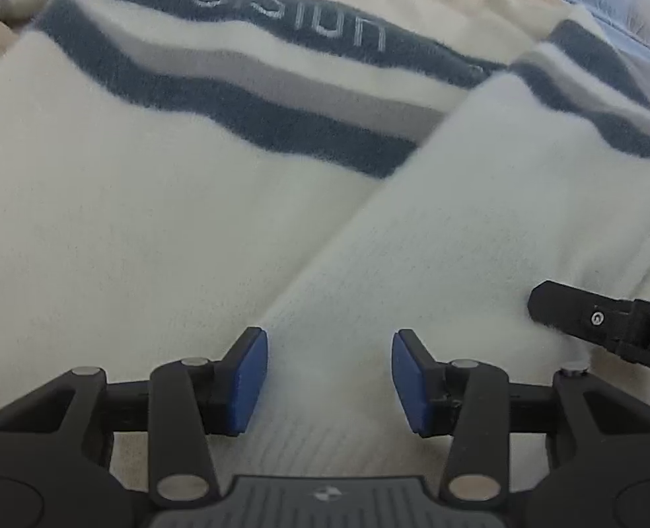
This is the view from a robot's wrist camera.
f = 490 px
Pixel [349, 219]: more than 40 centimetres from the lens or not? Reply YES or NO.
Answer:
NO
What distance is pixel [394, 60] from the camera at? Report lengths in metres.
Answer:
0.295 metres
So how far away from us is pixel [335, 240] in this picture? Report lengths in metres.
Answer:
0.200 metres
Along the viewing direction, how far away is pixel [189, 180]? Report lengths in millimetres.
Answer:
204 millimetres
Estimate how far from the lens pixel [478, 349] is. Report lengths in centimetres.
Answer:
18.0 centimetres
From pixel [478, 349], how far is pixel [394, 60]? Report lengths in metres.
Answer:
0.199 metres
